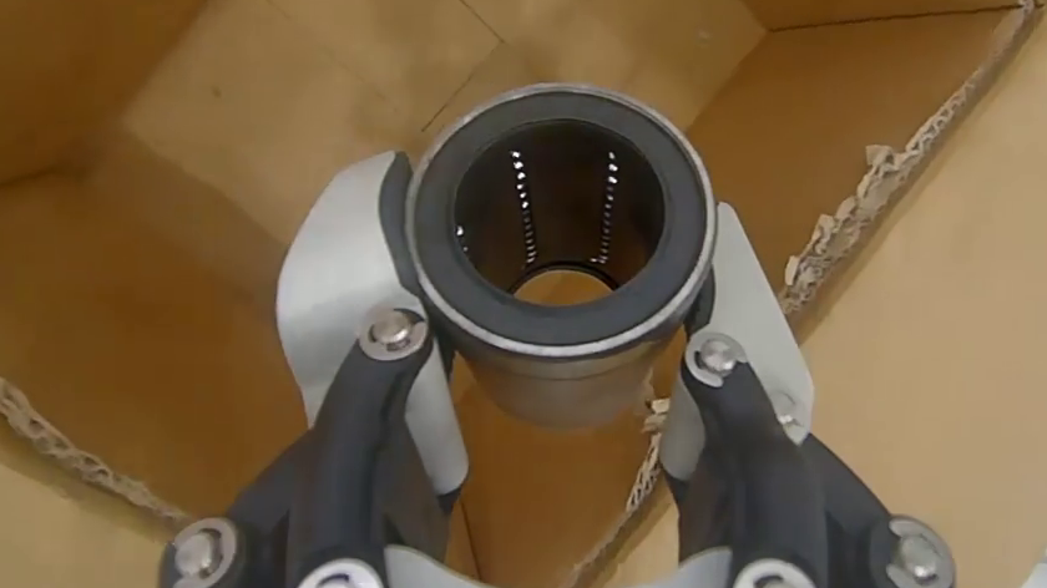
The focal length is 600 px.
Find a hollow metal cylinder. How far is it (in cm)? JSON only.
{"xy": [582, 184], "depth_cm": 12.5}
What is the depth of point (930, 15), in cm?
24.3
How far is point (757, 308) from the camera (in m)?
0.104
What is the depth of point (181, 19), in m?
0.247
